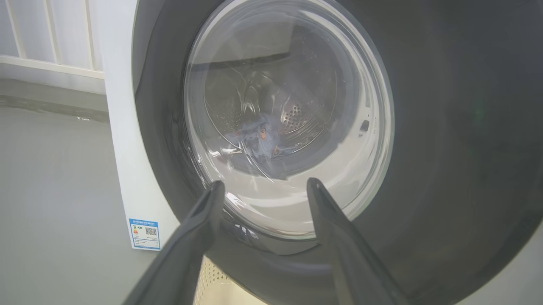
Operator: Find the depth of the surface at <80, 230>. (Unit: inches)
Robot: approx. 21.6 in
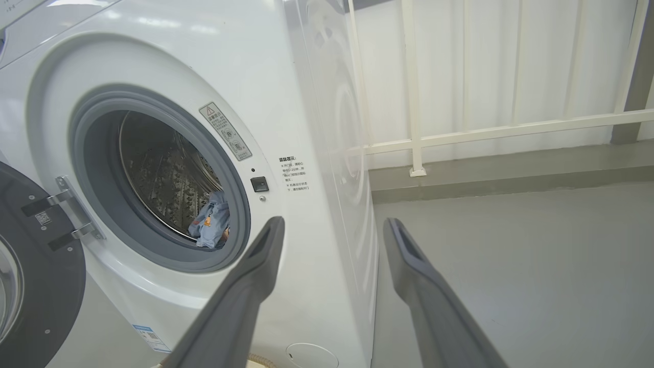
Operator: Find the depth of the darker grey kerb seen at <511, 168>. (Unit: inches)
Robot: approx. 39.7 in
